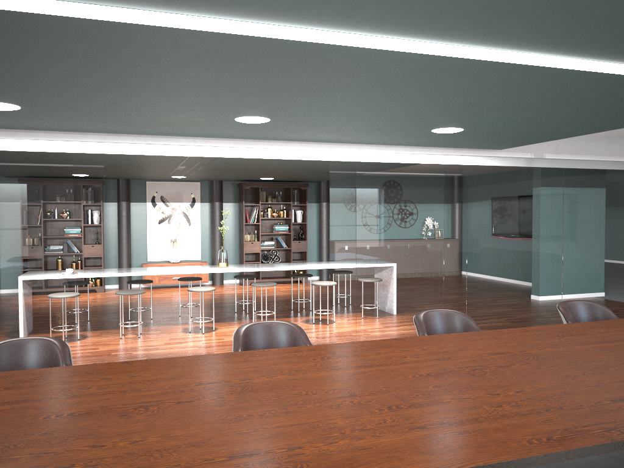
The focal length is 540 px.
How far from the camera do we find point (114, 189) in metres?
10.1

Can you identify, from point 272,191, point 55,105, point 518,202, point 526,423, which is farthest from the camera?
point 272,191

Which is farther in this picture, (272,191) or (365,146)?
(272,191)

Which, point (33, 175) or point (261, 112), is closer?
point (261, 112)

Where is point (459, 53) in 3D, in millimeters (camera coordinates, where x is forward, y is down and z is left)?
(2211, -739, -604)

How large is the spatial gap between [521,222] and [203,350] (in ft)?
12.0

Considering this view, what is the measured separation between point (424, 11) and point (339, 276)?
12.0 feet

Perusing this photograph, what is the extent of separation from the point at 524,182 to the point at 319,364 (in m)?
4.39

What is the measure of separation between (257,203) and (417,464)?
9.37 metres

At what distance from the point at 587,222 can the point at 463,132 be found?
8.88ft

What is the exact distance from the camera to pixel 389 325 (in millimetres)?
5446

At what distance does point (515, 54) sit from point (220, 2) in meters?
1.25

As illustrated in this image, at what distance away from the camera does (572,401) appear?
6.18ft

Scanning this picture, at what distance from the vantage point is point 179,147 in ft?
15.5

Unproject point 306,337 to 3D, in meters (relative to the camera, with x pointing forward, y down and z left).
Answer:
(2.96, 0.57, 0.03)

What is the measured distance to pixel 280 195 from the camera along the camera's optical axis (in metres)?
10.8

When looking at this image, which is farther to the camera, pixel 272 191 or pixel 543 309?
pixel 272 191

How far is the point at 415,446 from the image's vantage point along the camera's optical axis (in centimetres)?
152

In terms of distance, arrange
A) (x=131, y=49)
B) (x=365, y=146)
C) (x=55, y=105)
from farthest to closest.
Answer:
(x=365, y=146) > (x=55, y=105) > (x=131, y=49)

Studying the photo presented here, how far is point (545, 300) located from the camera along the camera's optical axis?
6063 millimetres

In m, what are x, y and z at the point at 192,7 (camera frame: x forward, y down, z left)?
(1.75, -0.73, 0.39)

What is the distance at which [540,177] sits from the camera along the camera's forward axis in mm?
5987

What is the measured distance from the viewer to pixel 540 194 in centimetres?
599
